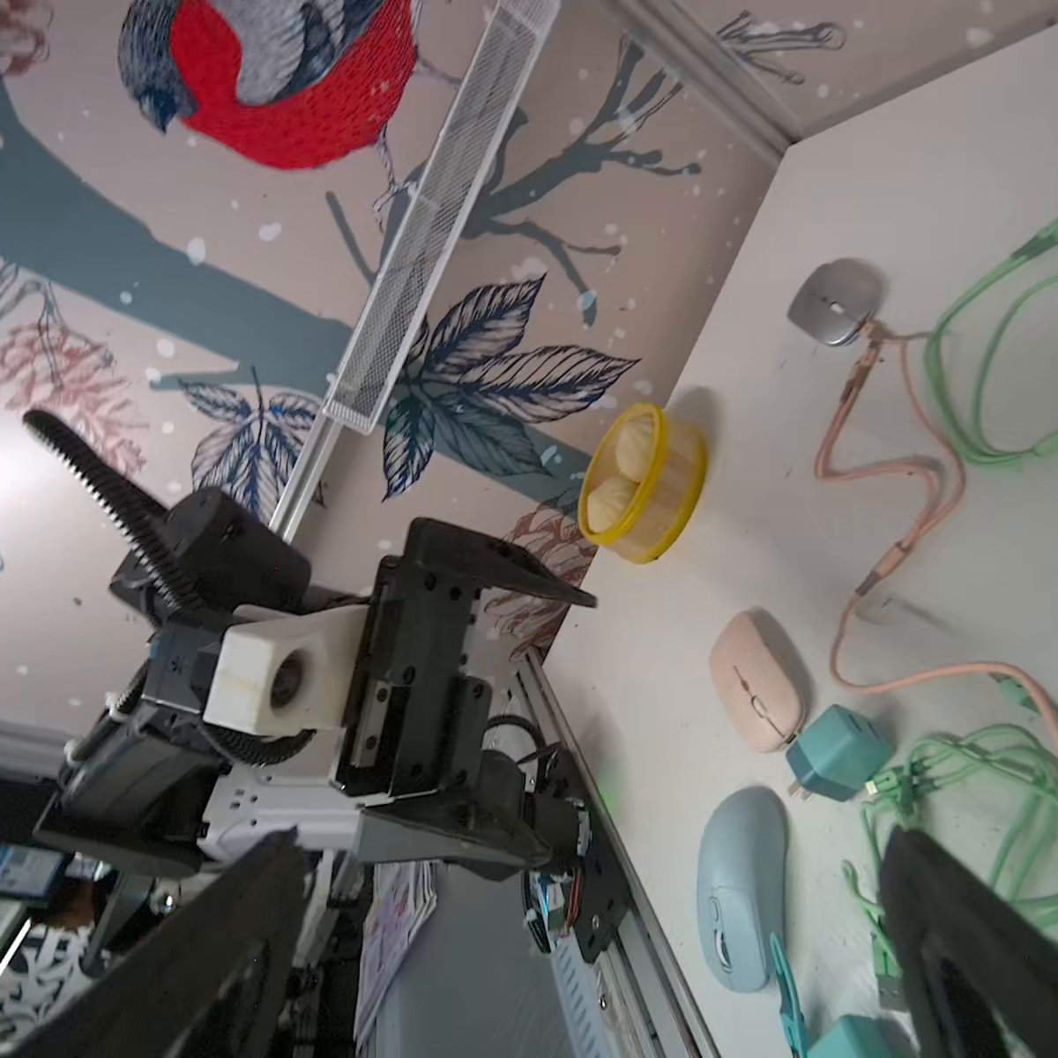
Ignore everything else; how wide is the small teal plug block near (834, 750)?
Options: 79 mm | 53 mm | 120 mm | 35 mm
53 mm
